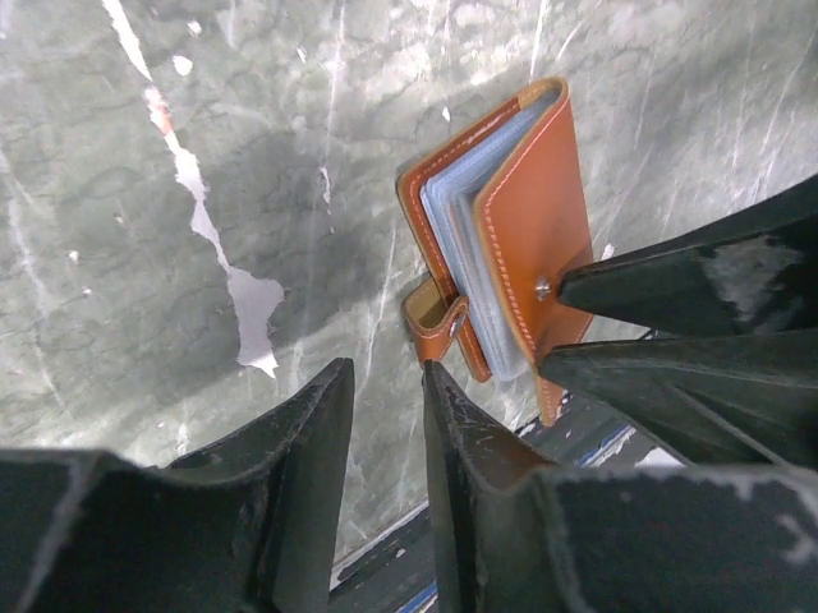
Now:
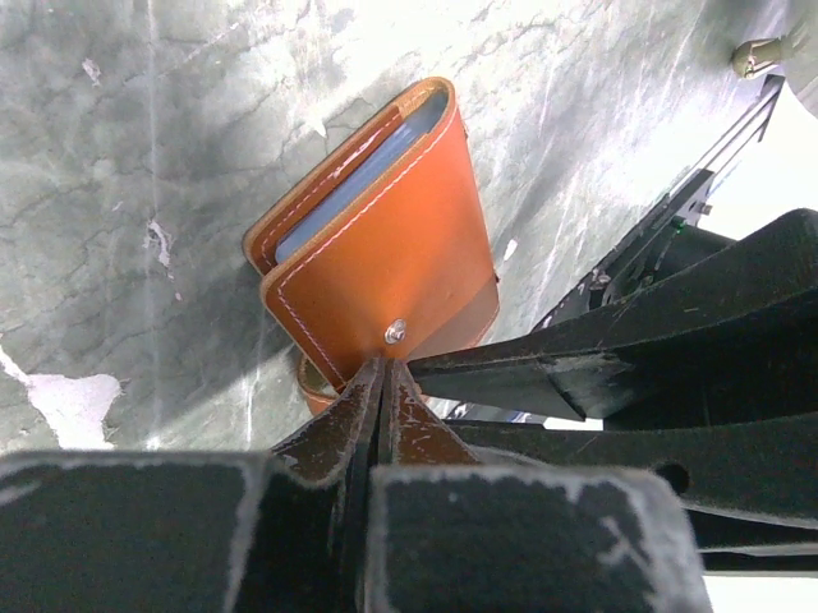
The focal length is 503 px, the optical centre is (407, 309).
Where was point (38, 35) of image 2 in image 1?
[277, 29]
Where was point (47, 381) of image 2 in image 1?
[240, 274]
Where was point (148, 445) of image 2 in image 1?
[295, 352]
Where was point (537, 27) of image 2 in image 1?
[632, 50]
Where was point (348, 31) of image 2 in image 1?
[472, 42]
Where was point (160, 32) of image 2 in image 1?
[345, 32]
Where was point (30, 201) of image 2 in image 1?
[253, 137]
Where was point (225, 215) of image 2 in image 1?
[372, 171]
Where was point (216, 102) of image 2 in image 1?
[375, 85]
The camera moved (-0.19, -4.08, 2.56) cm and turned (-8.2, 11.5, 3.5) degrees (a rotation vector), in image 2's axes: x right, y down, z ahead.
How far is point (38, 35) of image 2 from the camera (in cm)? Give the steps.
Same point in image 1: (277, 29)
Lens distortion: small
Corrected for the turn = (277, 29) rotated by (8.2, -11.5, -3.5) degrees = (118, -91)
Disparity in y = -91 - 35 = -126 px
Pixels from centre = -91 - 309 = -400 px
Depth = (focal length · move down - pixels from centre · move ahead) / disparity = (503 · (-4.08) - (-400) · 2.56) / (-126) = (-2052.24 - (-1024)) / (-126) = -1028.24 / (-126) = 8.2 cm
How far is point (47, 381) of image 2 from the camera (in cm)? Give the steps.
Same point in image 1: (240, 274)
Lens distortion: small
Corrected for the turn = (240, 274) rotated by (8.2, -11.5, -3.5) degrees = (109, 208)
Disparity in y = 208 - 381 = -173 px
Pixels from centre = 208 - 309 = -101 px
Depth = (focal length · move down - pixels from centre · move ahead) / disparity = (503 · (-4.08) - (-101) · 2.56) / (-173) = (-2052.24 - (-258.56)) / (-173) = -1793.68 / (-173) = 10.4 cm
